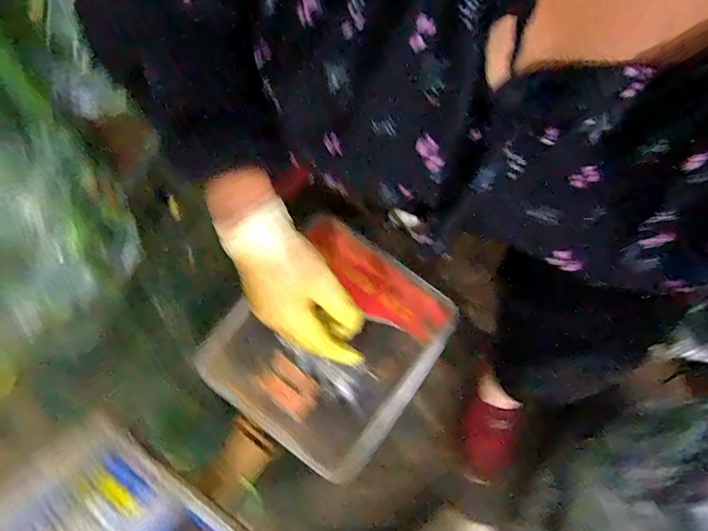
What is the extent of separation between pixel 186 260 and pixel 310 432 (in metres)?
0.388

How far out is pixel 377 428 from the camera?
2.090ft

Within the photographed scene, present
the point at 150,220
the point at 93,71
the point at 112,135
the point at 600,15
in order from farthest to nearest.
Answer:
the point at 150,220 > the point at 112,135 > the point at 93,71 > the point at 600,15

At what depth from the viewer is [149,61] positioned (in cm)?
55.9

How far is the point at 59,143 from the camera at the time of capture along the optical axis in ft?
1.753

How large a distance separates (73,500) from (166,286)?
0.433 metres

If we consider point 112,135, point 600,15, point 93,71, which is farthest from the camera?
point 112,135

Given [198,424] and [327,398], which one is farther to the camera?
[198,424]

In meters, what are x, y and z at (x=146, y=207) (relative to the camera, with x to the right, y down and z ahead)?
(-0.350, -0.098, 0.693)

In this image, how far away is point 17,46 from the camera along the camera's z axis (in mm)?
496

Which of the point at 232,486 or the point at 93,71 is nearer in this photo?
the point at 93,71

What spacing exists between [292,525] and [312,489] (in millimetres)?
64

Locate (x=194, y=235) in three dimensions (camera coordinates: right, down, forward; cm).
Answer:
(-29.8, -5.6, 76.4)

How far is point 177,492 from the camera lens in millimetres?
419

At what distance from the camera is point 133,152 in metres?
0.632

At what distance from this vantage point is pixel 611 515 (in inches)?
20.65

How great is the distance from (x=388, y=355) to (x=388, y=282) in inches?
4.57

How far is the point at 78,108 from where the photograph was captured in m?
0.537

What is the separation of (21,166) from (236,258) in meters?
0.401

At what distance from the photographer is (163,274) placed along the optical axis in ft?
2.477

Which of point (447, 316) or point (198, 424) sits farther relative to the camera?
point (198, 424)

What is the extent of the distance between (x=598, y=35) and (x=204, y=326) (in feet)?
2.543

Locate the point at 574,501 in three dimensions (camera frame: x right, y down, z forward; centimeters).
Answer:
(30.6, 32.8, 56.9)
